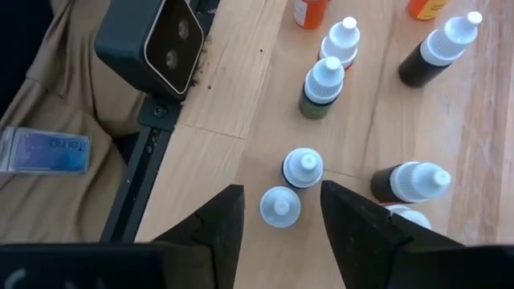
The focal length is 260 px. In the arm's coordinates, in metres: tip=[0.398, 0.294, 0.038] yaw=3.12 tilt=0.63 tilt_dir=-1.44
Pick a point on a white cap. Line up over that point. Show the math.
White cap: pixel (281, 205)
Going straight down, the gripper lands at: (283, 190)
Offset right in the image ≈ -0.001 m
Offset up in the image ≈ -0.006 m
Image right, in the arm's axes = (cos(yaw), sin(yaw)) = (cos(3.12), sin(3.12)) = (-1.000, 0.022)
Image up, in the arm's axes = (-sin(yaw), cos(yaw)) = (-0.022, -1.000)
Move = offset right × image right + offset up × image up = -0.001 × (-1.000, 0.022) + (-0.006) × (-0.022, -1.000) = (0.001, 0.006) m
Goal = tip + move = (0.398, 0.294) + (0.001, 0.006) = (0.399, 0.300) m
Length of the move = √(0.001² + 0.006²) = 0.006 m
Lined up to begin with (within 0.02 m)? 0.006 < 0.02, so yes
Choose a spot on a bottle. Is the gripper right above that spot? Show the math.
Bottle: pixel (438, 51)
Going straight down, the gripper lands at: (283, 190)
Offset right in the image ≈ 0.077 m
Offset up in the image ≈ 0.067 m
Image right, in the arm's axes = (cos(yaw), sin(yaw)) = (cos(3.12), sin(3.12)) = (-1.000, 0.022)
Image up, in the arm's axes = (-sin(yaw), cos(yaw)) = (-0.022, -1.000)
Move = offset right × image right + offset up × image up = 0.077 × (-1.000, 0.022) + 0.067 × (-0.022, -1.000) = (-0.078, -0.065) m
Goal = tip + move = (0.398, 0.294) + (-0.078, -0.065) = (0.320, 0.229) m
Length of the move = √((-0.078)² + (-0.065)²) = 0.102 m
Lined up (within 0.02 m)? 0.102 ≥ 0.02, so no
